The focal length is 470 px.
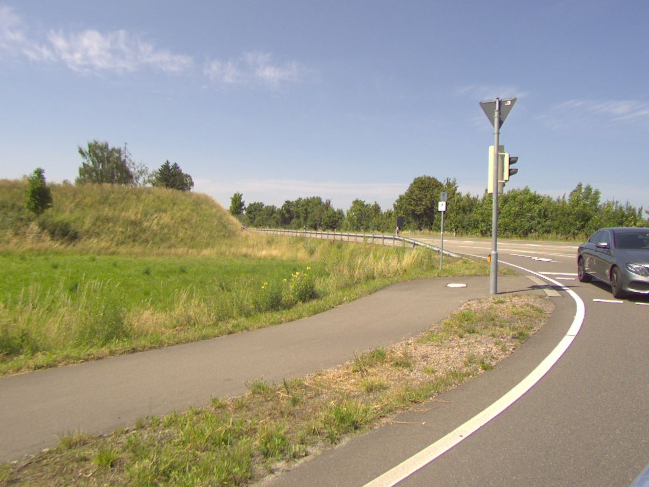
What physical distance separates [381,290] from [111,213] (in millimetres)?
41200

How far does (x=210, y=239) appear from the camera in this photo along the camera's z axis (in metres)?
51.8

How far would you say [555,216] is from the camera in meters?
51.6

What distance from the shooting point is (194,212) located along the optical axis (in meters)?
55.8

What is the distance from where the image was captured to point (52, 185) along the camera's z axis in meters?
46.1

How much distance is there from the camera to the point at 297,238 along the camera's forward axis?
2082 inches

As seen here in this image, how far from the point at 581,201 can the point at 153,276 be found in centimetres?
4425

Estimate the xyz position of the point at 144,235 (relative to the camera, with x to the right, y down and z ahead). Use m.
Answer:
(-17.85, -0.73, 45.52)

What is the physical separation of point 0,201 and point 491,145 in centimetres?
4366

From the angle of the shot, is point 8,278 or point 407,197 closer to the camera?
point 8,278

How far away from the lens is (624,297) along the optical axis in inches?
415

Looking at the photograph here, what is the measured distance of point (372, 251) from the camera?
3043 cm

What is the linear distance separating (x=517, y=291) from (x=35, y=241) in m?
39.4

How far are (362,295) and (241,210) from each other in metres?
57.9

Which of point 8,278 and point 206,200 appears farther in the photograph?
point 206,200

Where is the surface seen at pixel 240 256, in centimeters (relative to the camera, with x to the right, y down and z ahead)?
(-856, 122, 4752)

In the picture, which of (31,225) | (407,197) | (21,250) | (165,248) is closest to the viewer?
(21,250)

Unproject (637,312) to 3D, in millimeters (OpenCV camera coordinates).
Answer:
(5477, 1152, 8818)

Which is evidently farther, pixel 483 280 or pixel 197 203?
pixel 197 203

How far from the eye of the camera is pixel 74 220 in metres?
42.9

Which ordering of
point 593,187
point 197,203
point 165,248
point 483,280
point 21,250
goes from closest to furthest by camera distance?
point 483,280 < point 21,250 < point 165,248 < point 593,187 < point 197,203

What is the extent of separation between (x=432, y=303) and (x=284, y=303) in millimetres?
3243

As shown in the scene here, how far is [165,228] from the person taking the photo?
159 feet
